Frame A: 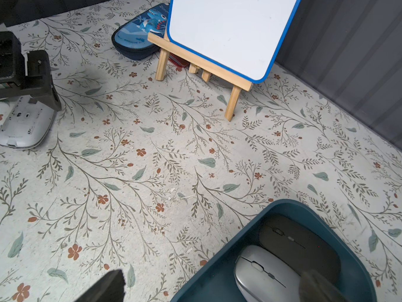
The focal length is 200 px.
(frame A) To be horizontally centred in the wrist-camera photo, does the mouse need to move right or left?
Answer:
left
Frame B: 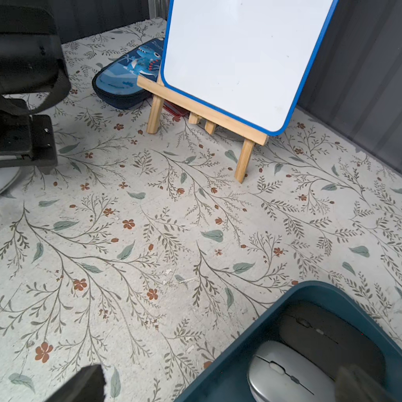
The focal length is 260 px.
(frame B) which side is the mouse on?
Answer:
right
